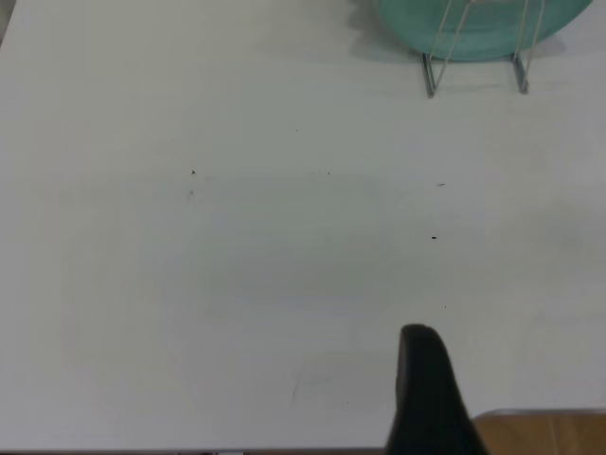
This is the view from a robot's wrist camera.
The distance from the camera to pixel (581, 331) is 0.43 meters.
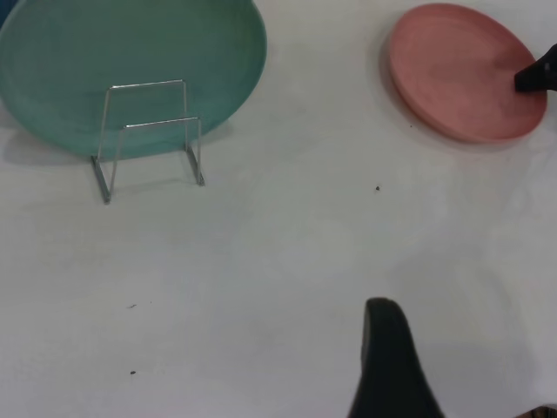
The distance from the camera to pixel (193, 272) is 0.45 meters.
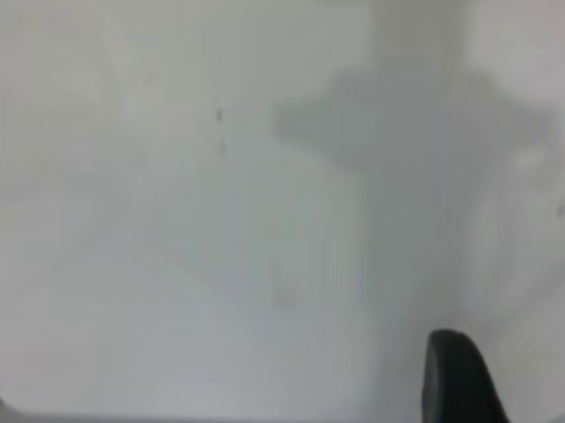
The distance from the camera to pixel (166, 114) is 0.43 meters.
